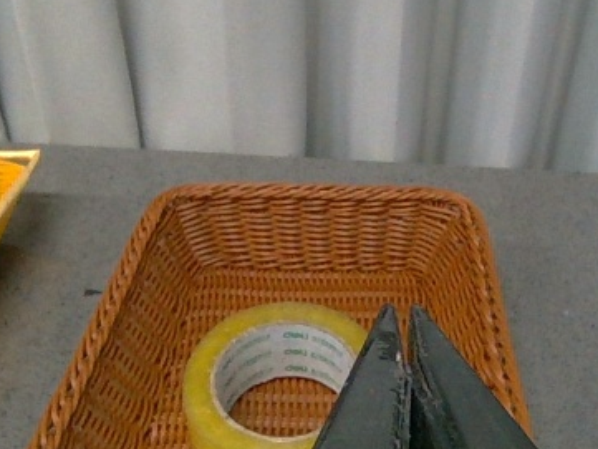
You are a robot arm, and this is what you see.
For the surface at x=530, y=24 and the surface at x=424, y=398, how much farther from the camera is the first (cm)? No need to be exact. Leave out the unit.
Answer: 49
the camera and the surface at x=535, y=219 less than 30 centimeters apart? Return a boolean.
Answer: False
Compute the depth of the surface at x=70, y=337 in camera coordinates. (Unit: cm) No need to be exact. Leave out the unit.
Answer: 48
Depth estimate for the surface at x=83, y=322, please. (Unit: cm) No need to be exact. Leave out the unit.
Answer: 49
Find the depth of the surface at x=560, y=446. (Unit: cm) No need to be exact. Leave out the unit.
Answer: 40
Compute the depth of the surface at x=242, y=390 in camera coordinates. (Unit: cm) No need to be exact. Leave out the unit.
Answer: 41
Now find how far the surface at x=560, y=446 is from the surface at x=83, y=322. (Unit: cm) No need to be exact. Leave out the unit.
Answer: 33
